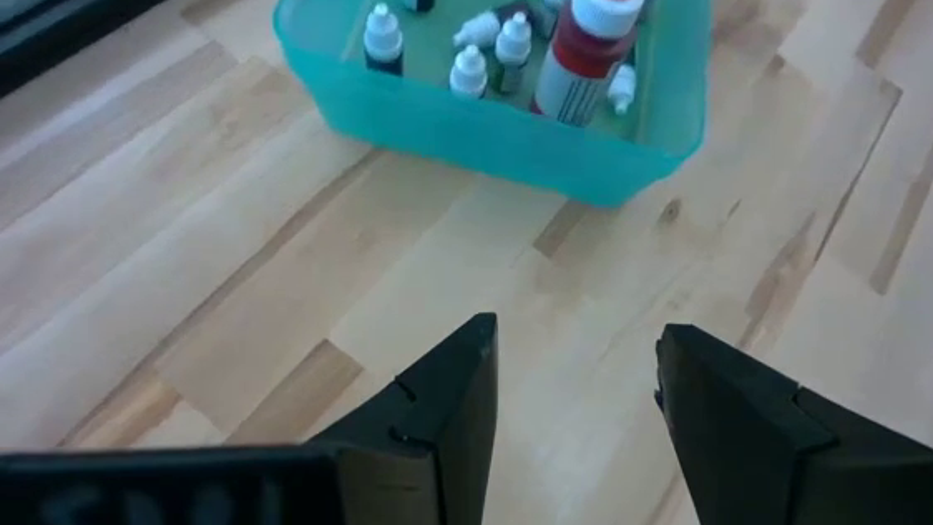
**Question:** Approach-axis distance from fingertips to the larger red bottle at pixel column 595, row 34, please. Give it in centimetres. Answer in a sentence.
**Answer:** Projected onto the approach axis, the distance from the fingertips to the larger red bottle at pixel column 595, row 34 comes to 14.1 cm.

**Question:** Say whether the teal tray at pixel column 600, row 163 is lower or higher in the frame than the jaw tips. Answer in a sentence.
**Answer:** In the frame, the teal tray at pixel column 600, row 163 appears higher than the jaw tips.

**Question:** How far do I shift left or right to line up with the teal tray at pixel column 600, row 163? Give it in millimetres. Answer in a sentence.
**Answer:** Lining my fingers up with the teal tray at pixel column 600, row 163 takes a sideways move of 18 mm right.

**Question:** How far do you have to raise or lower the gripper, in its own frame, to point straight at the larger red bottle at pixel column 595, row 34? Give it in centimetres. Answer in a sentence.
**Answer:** In the end effector's frame, the vertical correction needed to align with the larger red bottle at pixel column 595, row 34 is 6.2 cm up.

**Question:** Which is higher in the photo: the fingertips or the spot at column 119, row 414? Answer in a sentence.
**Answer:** In the photo, the fingertips appear higher than the spot at column 119, row 414.

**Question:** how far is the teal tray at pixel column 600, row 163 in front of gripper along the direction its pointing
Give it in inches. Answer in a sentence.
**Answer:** Looking down the gripper's axis, the fingertips are behind the teal tray at pixel column 600, row 163 by 5.7 in.

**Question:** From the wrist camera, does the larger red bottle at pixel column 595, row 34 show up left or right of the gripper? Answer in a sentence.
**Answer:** From the hand's current position, the larger red bottle at pixel column 595, row 34 is to the right.

